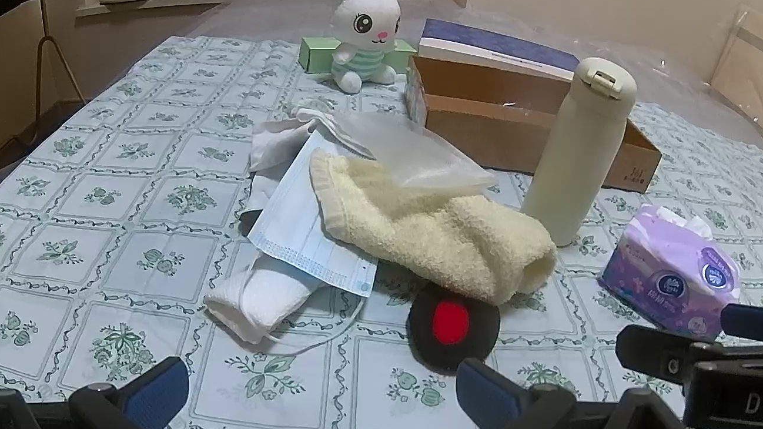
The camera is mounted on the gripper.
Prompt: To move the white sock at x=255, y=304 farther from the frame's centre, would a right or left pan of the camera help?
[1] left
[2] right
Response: 2

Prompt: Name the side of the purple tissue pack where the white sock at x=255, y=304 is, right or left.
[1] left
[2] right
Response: 1

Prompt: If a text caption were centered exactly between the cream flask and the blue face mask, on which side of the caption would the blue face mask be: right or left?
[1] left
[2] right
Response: 1

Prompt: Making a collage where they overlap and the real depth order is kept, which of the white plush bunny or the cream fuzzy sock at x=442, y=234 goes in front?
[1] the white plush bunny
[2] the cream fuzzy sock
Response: 2

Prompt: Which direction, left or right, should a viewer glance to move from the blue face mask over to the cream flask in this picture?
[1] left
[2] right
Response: 2

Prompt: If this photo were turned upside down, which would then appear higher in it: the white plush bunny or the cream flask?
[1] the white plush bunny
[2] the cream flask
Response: 2

